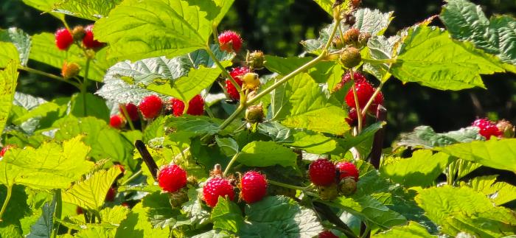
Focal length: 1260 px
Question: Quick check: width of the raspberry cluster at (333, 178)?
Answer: about 29 mm

